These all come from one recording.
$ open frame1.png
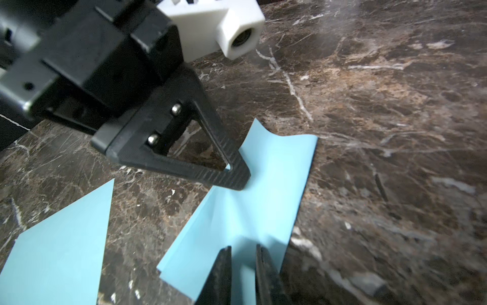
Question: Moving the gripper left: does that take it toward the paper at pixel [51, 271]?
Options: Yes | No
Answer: Yes

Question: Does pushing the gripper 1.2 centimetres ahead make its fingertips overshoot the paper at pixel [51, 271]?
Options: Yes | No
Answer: No

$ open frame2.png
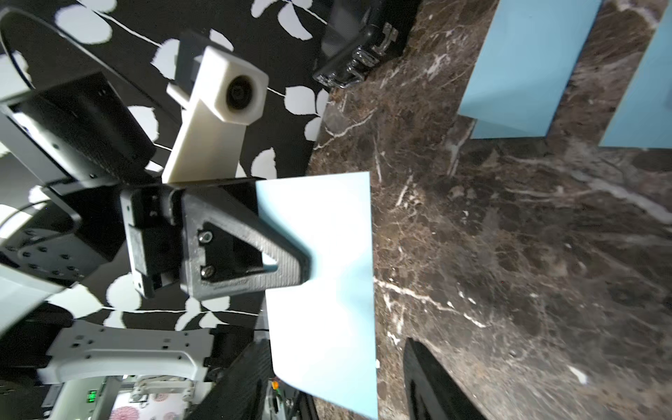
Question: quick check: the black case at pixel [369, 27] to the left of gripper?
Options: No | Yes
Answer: No

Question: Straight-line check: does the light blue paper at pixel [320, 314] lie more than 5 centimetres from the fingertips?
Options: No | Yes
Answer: No

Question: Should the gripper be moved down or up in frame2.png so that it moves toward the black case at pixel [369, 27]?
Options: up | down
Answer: up

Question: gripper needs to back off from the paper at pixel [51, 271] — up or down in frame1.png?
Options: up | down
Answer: up

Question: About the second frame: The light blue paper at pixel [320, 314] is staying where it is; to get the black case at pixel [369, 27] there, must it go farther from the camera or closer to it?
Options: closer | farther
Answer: closer

